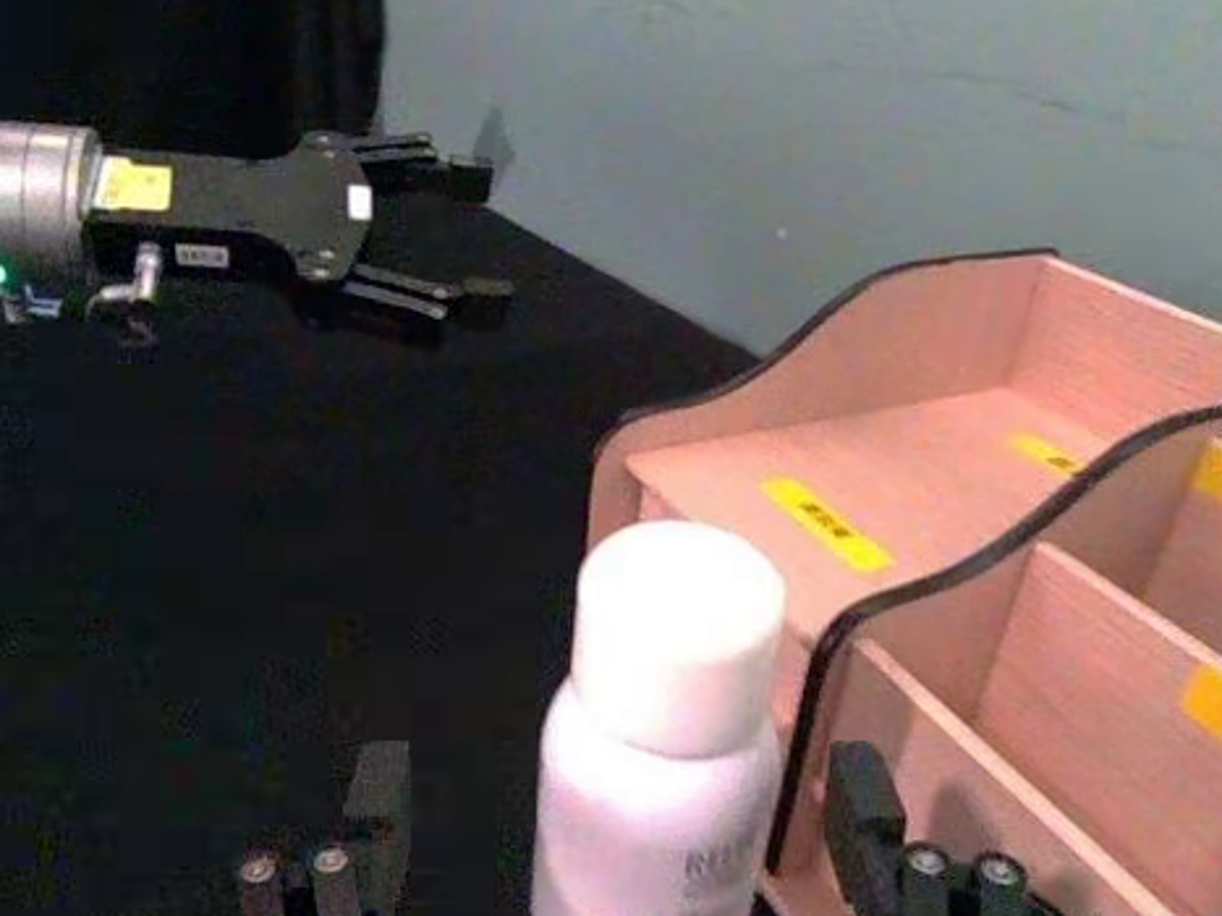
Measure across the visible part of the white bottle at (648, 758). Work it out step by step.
Actual size ≈ 4.3 cm
Endpoints: (541, 751), (781, 768)
Apparent size = sqrt((781 - 541)^2 + (768 - 751)^2) = 241 px
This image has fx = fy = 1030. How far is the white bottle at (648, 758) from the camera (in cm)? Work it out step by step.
Depth = focal length * actual size / apparent size = 1030 * 4.3 / 241 = 18.4 cm
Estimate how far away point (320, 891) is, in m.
0.13
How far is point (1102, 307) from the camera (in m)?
0.36
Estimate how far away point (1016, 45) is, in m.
0.45
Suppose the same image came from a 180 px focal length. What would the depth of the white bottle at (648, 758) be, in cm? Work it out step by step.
Depth = focal length * actual size / apparent size = 180 * 4.3 / 241 = 3.2 cm
